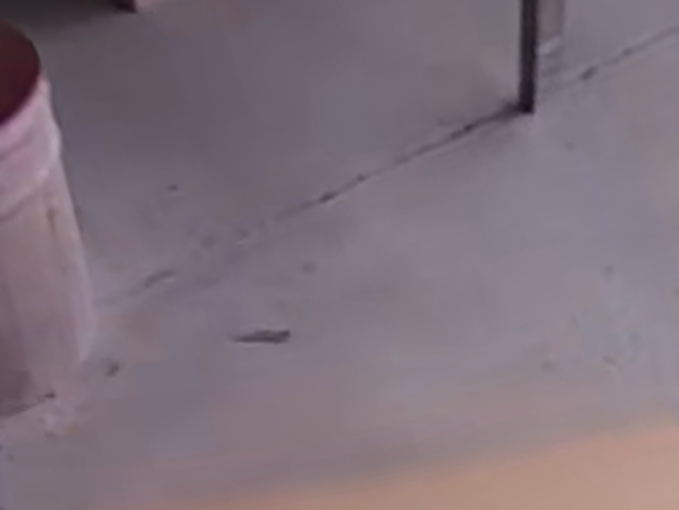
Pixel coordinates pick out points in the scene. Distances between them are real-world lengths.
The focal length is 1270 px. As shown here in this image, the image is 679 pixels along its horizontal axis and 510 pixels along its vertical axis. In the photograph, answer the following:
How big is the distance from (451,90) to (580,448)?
0.831 meters

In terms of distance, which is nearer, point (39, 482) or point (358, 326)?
point (39, 482)

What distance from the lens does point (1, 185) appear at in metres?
1.329

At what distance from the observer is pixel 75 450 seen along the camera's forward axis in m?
1.461

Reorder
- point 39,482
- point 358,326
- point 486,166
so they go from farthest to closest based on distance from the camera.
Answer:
point 486,166 → point 358,326 → point 39,482

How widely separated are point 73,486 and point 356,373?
13.87 inches

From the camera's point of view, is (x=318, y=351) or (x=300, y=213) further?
(x=300, y=213)

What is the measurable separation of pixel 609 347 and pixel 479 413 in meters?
0.223

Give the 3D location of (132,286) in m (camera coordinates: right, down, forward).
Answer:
(-0.256, 0.040, 1.593)

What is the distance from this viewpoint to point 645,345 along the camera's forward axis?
5.156 ft

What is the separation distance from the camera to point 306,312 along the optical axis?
1615 millimetres

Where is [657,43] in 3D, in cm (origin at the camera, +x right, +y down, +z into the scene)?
(50.1, -33.2, 198.8)

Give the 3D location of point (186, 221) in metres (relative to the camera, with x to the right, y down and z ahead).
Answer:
(-0.203, -0.044, 1.719)

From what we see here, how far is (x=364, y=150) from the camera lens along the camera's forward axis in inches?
74.27

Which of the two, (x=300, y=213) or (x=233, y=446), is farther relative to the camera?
(x=300, y=213)

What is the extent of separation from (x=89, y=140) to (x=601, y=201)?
700 mm

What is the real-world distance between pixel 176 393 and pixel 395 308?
0.304 metres

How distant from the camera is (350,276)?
5.445 ft

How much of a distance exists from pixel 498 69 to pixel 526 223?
0.318m

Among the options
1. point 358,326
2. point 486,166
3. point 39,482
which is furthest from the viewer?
point 486,166

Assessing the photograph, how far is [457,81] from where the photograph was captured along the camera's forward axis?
192.8cm

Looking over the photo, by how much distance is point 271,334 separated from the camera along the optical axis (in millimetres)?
1567

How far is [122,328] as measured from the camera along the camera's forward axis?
4.965ft
